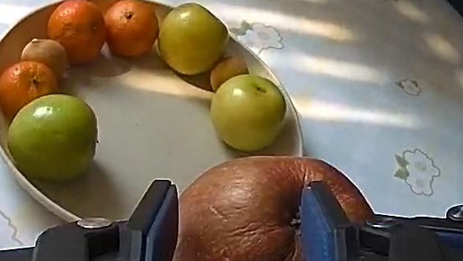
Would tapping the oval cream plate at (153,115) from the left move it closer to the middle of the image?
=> yes
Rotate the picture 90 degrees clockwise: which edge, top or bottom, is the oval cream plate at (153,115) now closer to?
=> top
